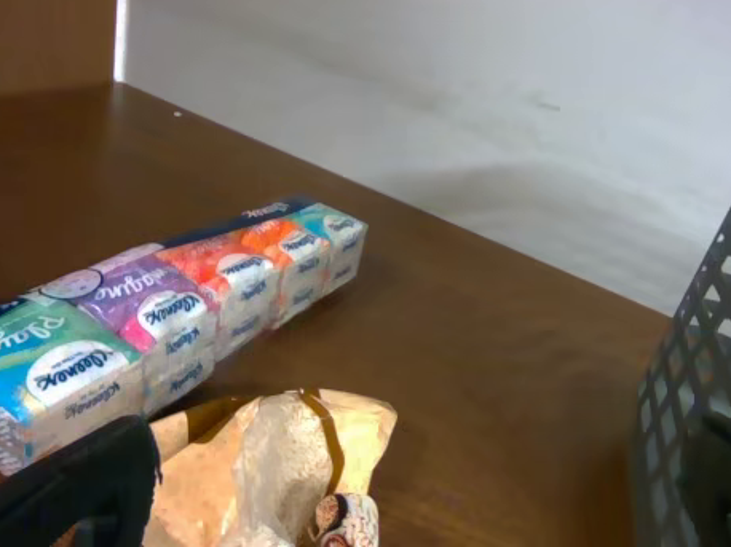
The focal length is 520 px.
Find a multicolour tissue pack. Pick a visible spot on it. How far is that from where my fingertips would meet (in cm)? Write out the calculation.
Where the fingertips would meet: pixel (429, 444), depth ≈ 9.5 cm
Multicolour tissue pack: pixel (86, 354), depth ≈ 22.6 cm
Ahead = object depth - fingertip depth = 22.6 - 9.5 = 13.1 cm
Right of the fingertips ≈ -15.2 cm
Down from the fingertips ≈ 0.8 cm
Distance = sqrt(ahead^2 + right^2 + down^2) = sqrt(13.1^2 + (-15.2)^2 + 0.8^2) = 20.1 cm
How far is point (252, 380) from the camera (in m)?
0.33
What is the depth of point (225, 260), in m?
0.31
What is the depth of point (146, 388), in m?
0.25
